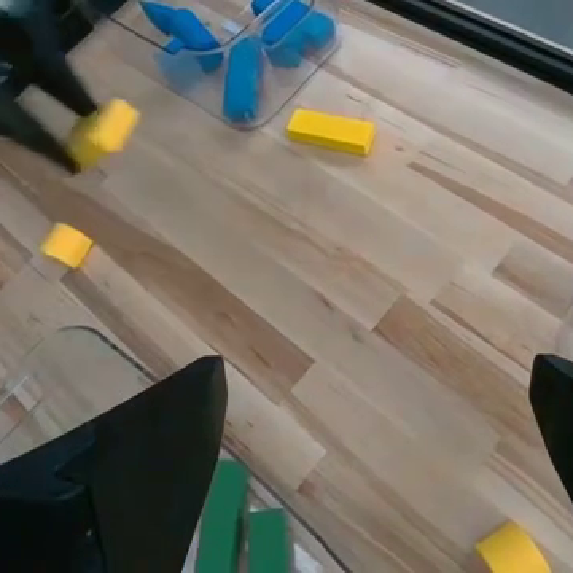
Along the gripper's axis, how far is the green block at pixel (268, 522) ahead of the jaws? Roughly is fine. 17 cm from the fingertips.
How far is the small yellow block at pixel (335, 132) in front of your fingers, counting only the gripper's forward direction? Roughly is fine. About 38 cm along the axis.
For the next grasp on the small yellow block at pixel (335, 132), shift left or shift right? For the small yellow block at pixel (335, 132), it's left.
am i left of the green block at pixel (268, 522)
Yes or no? No
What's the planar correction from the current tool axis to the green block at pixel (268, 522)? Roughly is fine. The in-plane displacement from the gripper axis to the green block at pixel (268, 522) amounts to 6 cm to the left and 21 cm down.
